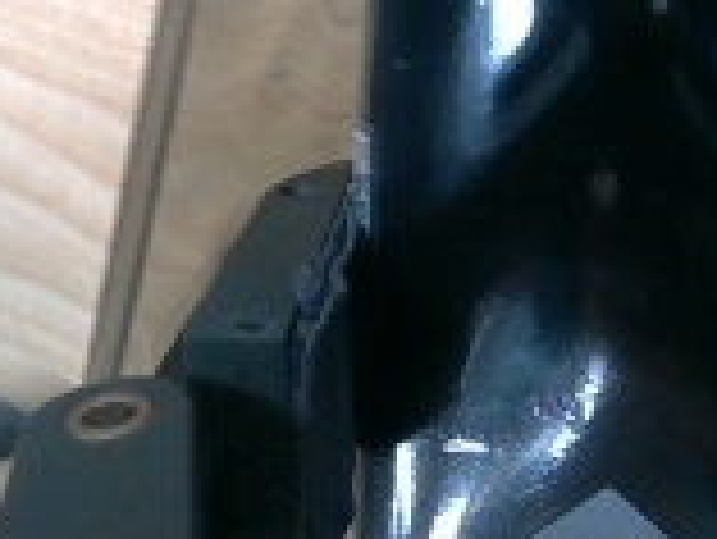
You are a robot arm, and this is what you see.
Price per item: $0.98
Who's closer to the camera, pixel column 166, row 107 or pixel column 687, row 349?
For pixel column 166, row 107 versus pixel column 687, row 349, closer to the camera is pixel column 687, row 349.
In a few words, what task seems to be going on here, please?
handling an object
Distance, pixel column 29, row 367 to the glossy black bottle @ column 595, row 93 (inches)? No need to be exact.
Pixel column 29, row 367 and the glossy black bottle @ column 595, row 93 are 7 inches apart.
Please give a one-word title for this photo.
Close-up
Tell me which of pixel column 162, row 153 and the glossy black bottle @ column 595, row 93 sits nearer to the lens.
Weighing pixel column 162, row 153 against the glossy black bottle @ column 595, row 93 for camera distance, the nearer is the glossy black bottle @ column 595, row 93.
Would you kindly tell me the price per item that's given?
$0.98
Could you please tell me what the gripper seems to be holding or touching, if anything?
a glossy dark object
